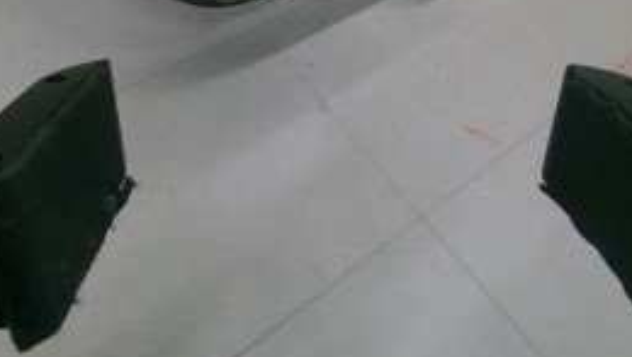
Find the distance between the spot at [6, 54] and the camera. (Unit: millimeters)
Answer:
Roughly 171 mm
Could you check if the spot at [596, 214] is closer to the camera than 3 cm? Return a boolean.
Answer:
False
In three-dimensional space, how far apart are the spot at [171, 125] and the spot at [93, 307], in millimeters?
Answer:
Roughly 60 mm
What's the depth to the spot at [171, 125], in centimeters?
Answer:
Roughly 17.0 cm
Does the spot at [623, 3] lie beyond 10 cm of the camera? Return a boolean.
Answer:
True
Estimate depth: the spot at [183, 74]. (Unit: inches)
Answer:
Roughly 7.1 in
